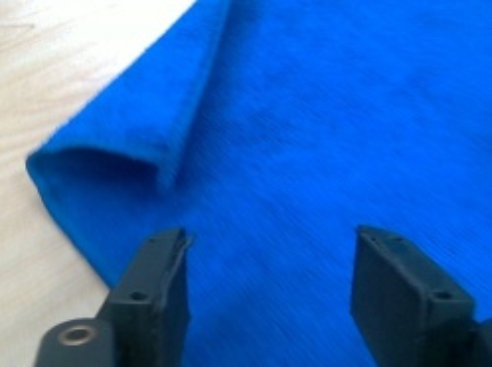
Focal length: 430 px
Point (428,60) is 0.0 inches above the table.
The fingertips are 1.2 inches off the table.
